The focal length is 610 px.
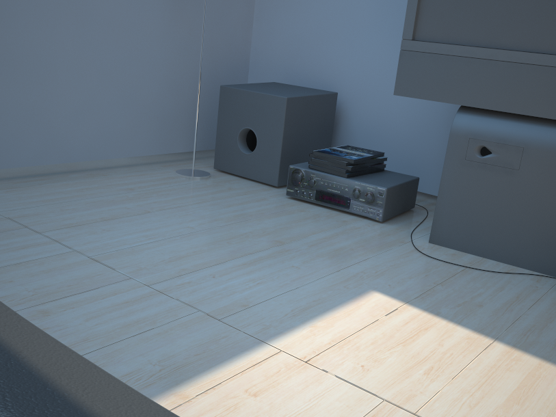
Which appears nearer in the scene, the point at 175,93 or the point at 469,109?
the point at 469,109

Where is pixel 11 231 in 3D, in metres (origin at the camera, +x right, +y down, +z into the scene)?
(-0.79, 0.07, 1.83)

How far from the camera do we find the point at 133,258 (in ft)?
5.66

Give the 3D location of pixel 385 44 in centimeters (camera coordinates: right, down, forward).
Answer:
(50, -76, 279)

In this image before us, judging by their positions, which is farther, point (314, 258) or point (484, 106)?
point (484, 106)

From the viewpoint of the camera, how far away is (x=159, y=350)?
125 centimetres

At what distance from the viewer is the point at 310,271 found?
5.79 ft

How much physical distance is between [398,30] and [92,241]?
1696 mm

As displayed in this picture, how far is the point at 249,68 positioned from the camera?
3.32m

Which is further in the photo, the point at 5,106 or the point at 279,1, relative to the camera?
the point at 279,1

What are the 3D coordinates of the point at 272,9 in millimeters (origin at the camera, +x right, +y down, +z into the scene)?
(-28, -1042, 3163)

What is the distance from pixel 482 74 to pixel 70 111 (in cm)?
163

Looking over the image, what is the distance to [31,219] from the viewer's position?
6.43 ft

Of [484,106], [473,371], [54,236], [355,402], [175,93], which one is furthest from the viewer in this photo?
[175,93]

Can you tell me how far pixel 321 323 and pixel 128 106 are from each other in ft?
5.56

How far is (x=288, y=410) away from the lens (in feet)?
3.57

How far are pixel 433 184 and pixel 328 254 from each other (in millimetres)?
1013

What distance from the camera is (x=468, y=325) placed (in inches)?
59.5

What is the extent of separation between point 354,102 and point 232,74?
0.71 meters

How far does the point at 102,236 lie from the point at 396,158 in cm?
149

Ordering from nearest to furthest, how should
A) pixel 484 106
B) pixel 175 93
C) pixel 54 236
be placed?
pixel 54 236 → pixel 484 106 → pixel 175 93

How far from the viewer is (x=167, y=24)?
281cm

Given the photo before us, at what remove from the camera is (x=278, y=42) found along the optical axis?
3172 mm
